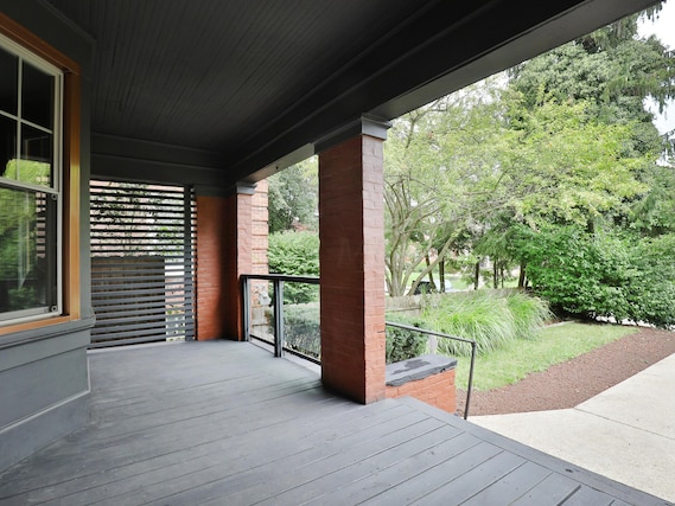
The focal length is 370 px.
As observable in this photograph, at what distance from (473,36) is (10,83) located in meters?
2.65

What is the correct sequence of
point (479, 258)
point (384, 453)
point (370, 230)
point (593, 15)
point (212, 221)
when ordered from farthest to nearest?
point (479, 258), point (212, 221), point (370, 230), point (384, 453), point (593, 15)

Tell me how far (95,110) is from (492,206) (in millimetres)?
6766

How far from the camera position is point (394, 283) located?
854 cm

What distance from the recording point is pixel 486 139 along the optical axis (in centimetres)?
667

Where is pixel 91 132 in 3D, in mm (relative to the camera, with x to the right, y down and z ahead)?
(-3005, -1480, 4620)

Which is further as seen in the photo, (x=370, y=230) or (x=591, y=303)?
(x=591, y=303)

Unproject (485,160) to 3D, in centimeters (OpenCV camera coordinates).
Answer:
(276, -172, 691)

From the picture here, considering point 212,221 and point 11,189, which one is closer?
point 11,189

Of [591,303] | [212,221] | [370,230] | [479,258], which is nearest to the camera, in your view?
[370,230]

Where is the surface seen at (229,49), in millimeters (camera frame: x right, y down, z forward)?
(-792, -1499, 2759)

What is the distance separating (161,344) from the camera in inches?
197

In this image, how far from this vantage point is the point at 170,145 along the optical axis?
16.8 ft

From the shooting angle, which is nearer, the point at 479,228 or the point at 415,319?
the point at 415,319

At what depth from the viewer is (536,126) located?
22.3 ft

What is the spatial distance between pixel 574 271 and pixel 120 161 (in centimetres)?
926

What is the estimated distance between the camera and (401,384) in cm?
310

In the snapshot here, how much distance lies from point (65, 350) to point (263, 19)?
97.7 inches

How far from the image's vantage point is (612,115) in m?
8.47

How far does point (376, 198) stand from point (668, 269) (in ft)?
27.0

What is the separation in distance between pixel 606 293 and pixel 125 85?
9.43 meters

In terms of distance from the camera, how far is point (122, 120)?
4244mm

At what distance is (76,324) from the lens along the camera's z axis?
8.20ft
